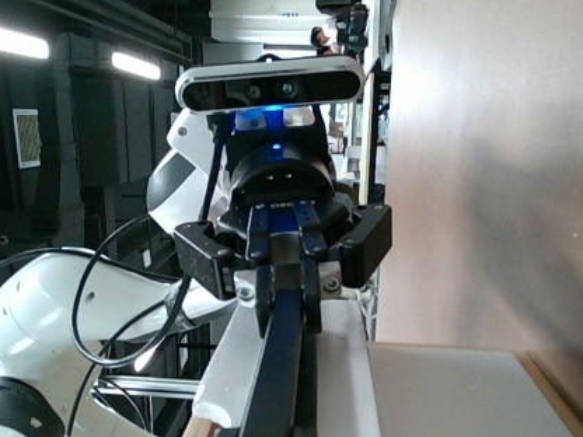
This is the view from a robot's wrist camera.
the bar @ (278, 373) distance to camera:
17.5 cm
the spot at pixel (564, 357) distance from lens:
31.0 cm
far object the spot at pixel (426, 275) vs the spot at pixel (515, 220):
the spot at pixel (426, 275)
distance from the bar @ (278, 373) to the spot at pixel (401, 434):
11.4 cm
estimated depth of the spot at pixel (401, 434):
25.6 cm
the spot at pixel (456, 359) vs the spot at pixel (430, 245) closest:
the spot at pixel (456, 359)
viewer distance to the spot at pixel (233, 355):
25.7 cm
